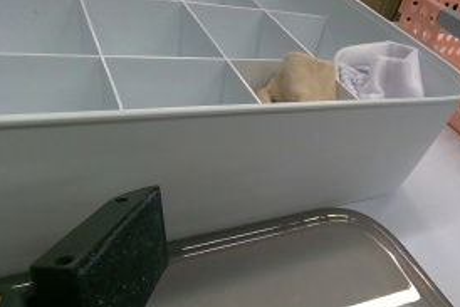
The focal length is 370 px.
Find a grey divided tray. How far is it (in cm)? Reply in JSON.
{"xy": [93, 103], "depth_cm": 17.7}
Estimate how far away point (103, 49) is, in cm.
23.7
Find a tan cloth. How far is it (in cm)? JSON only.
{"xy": [301, 83], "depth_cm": 19.9}
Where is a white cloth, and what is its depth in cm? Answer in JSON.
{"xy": [378, 66], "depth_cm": 22.1}
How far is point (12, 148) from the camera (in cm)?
9.8
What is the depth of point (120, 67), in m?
0.17
